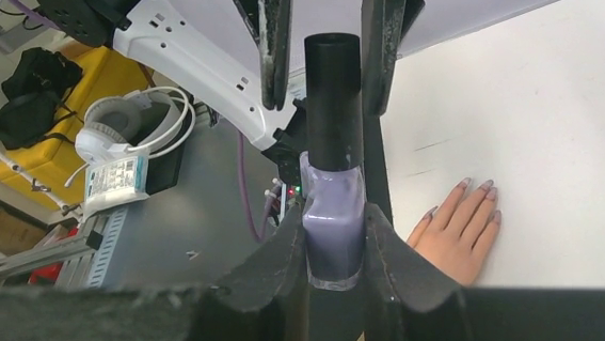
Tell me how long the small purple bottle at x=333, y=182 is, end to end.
6.8 cm
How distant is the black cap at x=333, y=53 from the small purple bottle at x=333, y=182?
3.5 cm
